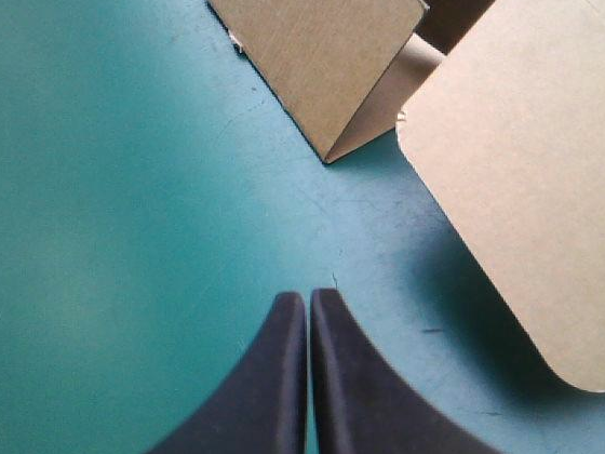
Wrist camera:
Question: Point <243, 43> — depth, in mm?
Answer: 344

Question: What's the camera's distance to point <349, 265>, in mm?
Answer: 273

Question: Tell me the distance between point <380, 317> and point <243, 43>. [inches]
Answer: 7.8

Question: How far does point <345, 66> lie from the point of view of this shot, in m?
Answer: 0.270

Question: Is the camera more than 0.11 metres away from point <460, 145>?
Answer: yep

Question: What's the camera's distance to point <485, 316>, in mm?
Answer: 253

